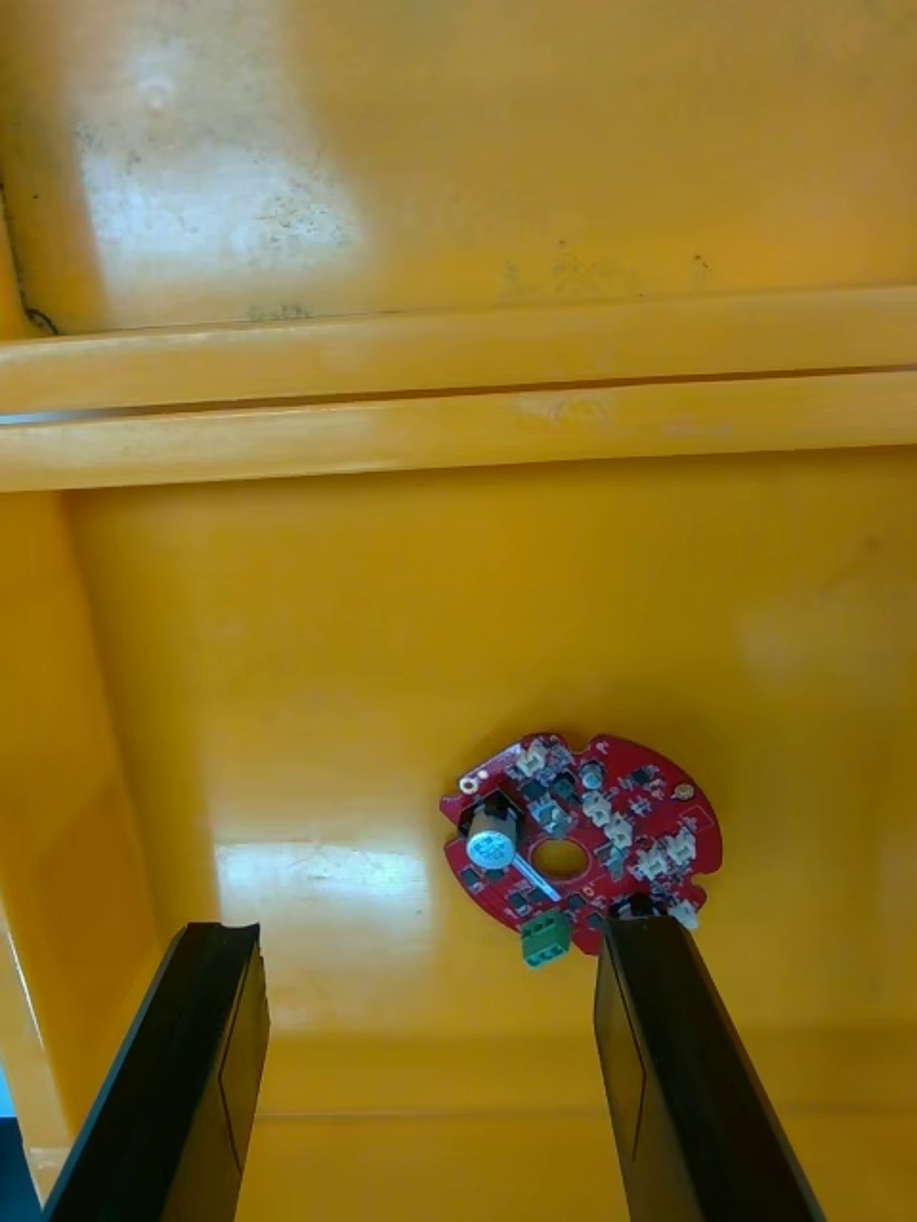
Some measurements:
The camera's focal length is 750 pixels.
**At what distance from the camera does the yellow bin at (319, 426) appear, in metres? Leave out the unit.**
0.161

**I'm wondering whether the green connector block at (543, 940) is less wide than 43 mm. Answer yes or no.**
yes

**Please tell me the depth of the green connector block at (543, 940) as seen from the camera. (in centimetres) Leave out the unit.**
26.0

